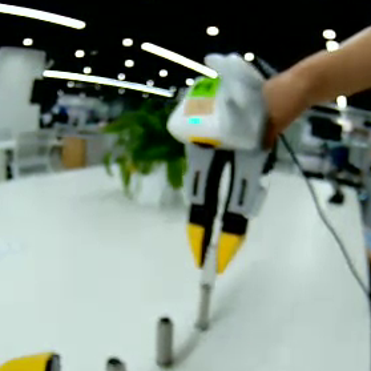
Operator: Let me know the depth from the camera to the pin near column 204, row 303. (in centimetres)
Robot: About 29.1 centimetres from the camera.
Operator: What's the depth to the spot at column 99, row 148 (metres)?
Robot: I'd estimate 4.208 metres.
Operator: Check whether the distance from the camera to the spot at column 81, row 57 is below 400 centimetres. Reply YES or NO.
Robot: NO.
